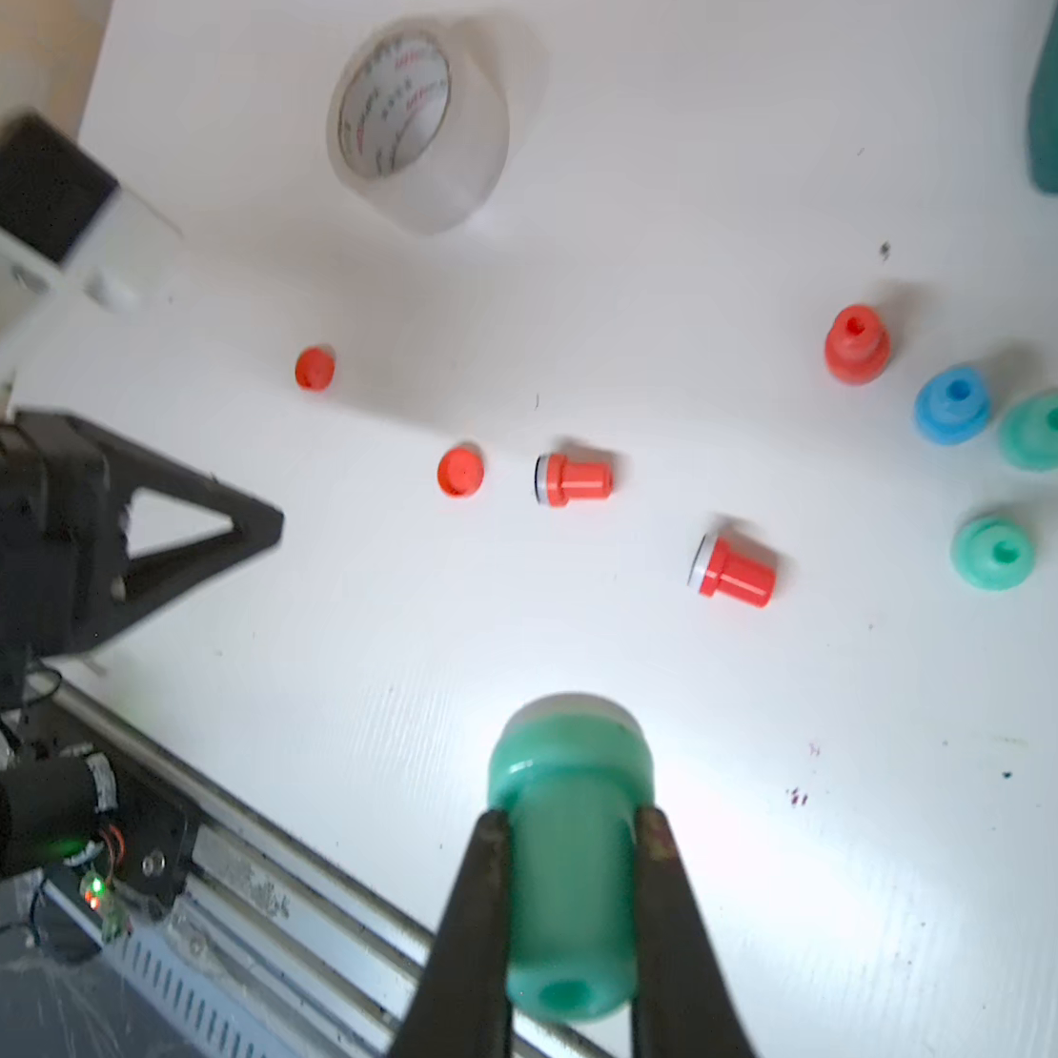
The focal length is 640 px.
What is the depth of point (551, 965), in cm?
6.9
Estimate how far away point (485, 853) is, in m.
0.079
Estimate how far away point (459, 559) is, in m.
0.363
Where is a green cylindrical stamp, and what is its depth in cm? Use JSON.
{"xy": [571, 758], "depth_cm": 9.2}
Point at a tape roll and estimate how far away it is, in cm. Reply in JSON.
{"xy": [394, 142], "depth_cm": 40.0}
